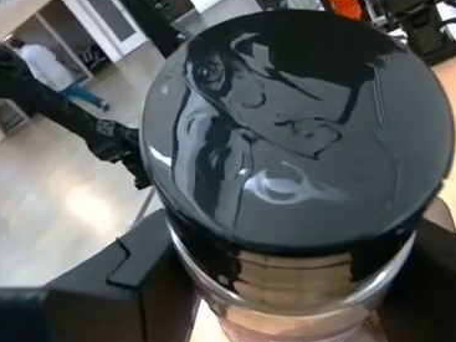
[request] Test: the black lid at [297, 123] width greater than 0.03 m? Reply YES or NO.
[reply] YES
